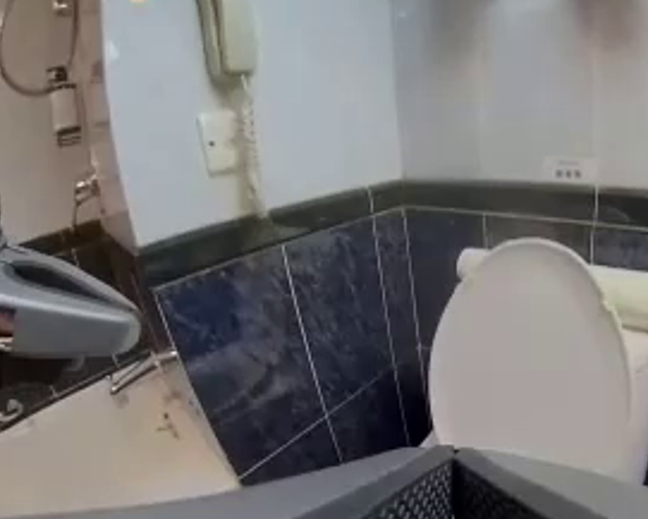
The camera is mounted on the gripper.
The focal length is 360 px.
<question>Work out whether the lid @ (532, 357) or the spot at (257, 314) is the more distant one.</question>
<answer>the spot at (257, 314)</answer>
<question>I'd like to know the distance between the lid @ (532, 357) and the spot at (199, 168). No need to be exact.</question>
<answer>0.59 m</answer>
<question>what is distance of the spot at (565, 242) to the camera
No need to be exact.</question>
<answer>0.56 m</answer>
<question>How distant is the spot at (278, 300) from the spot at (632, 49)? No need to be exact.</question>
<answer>0.75 m</answer>
